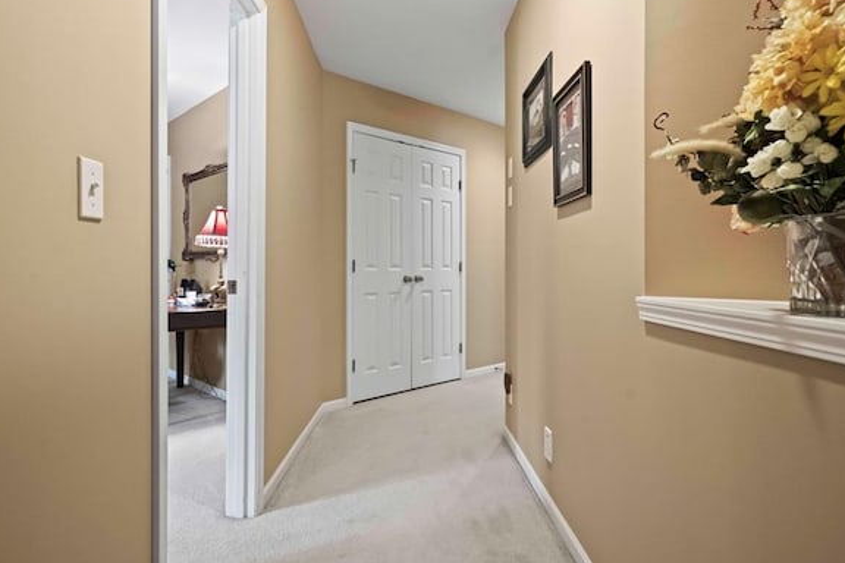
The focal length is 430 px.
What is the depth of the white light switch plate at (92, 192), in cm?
80.4
